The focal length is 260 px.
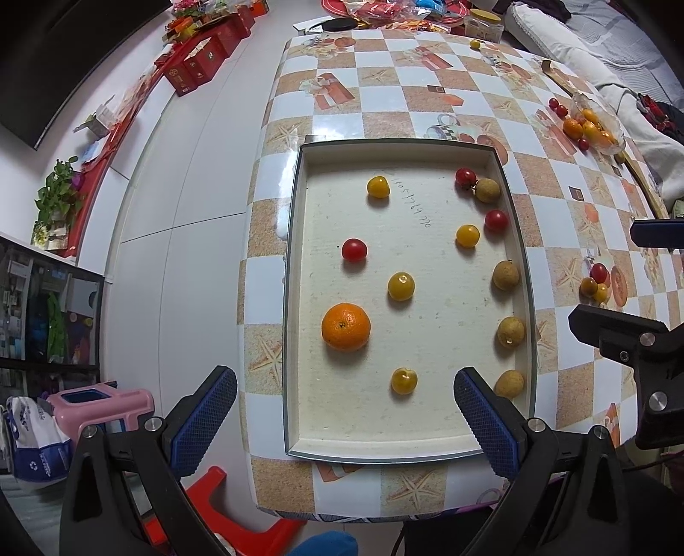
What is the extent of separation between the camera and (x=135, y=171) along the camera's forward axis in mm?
1050

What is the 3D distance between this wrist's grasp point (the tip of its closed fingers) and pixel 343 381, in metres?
0.099

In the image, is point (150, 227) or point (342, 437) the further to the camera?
point (150, 227)

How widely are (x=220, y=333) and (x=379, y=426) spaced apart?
78.4 centimetres

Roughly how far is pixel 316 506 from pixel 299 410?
0.107m

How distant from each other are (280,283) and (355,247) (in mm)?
79

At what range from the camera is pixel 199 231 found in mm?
940

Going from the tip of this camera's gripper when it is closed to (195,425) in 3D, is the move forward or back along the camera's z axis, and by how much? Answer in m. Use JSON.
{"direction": "back", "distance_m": 0.062}

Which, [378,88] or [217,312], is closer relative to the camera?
[378,88]

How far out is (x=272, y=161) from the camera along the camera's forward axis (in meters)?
0.276

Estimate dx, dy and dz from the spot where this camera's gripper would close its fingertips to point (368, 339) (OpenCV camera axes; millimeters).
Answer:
(21, 6, 94)

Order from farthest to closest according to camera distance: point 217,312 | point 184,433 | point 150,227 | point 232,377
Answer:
point 150,227 > point 217,312 > point 232,377 > point 184,433

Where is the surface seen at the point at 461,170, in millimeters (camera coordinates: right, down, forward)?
(120, -124, 230)

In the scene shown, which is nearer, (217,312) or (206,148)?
(217,312)

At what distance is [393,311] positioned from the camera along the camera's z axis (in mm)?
227

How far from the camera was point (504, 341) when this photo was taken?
19.7 cm

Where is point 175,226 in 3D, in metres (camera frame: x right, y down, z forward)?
(-0.749, -0.290, 0.966)

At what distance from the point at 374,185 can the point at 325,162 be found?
2.82 inches

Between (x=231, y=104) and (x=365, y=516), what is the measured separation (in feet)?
5.549

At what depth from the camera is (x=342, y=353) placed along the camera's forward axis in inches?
8.85

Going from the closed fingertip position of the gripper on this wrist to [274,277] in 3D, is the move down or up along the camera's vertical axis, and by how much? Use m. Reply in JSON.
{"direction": "up", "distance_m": 0.049}

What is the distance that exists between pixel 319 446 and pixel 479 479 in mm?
160

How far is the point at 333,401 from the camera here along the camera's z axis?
0.217m

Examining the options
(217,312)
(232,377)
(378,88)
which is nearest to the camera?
(232,377)

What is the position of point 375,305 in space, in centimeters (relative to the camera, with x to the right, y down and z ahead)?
(2.7, 1.1, 23.0)

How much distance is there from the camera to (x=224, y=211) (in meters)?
0.941

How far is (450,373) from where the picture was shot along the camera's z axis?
0.210 meters
